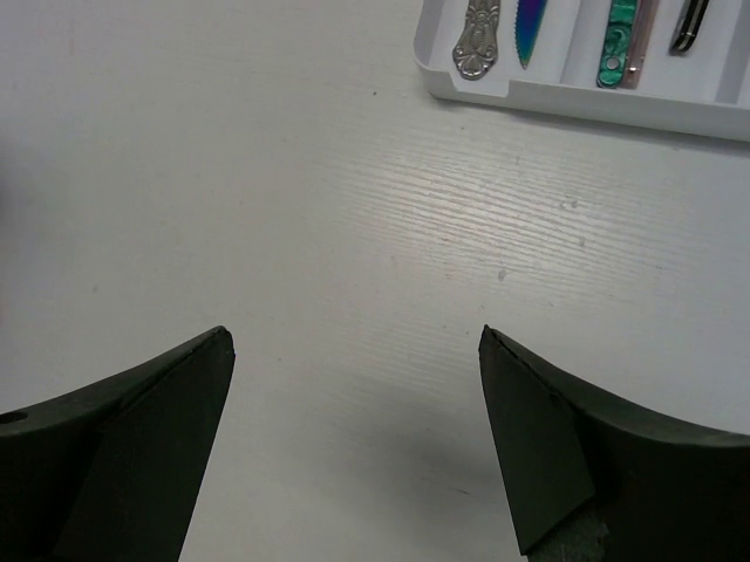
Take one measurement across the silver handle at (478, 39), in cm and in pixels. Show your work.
Actual size ≈ 2.3 cm
Edges: (458, 38), (496, 41)
Size in the image = sqrt((496 - 458)^2 + (41 - 38)^2) = 38 px
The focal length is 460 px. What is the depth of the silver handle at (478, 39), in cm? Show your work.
Depth = focal length * actual size / size in the image = 460 * 2.3 / 38 = 27.8 cm
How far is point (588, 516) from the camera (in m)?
0.075
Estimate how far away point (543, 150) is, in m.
0.262
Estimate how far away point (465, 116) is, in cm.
27.5
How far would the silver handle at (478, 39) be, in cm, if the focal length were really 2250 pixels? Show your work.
Depth = focal length * actual size / size in the image = 2250 * 2.3 / 38 = 136.2 cm
